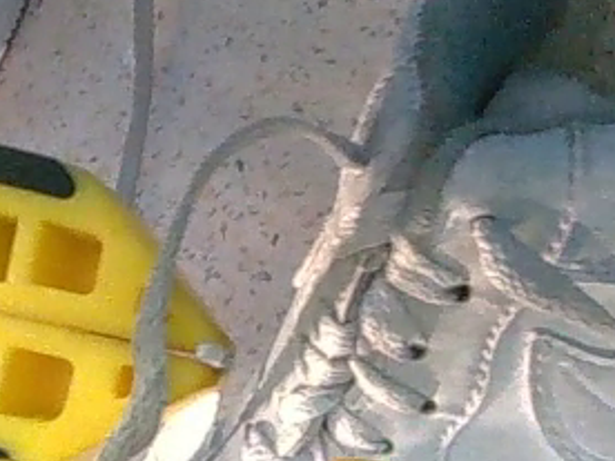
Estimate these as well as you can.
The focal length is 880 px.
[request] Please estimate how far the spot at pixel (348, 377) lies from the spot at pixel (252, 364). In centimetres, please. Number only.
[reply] 11.7
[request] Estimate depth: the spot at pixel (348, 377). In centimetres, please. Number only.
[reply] 15.6
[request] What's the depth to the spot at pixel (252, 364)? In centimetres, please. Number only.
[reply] 26.9
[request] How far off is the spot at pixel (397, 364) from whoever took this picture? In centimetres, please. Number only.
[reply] 15.2
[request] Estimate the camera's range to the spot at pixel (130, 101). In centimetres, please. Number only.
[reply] 31.7
